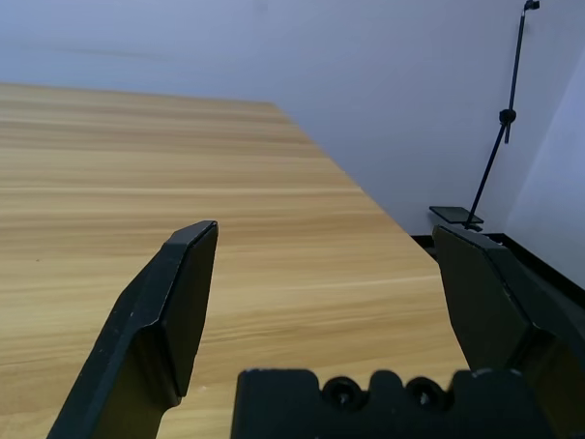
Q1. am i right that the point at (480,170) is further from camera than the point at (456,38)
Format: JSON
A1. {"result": true}

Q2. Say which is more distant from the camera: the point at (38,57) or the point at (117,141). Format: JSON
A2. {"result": "point at (38,57)"}

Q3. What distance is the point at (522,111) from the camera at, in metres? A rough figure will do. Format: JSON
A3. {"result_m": 1.5}

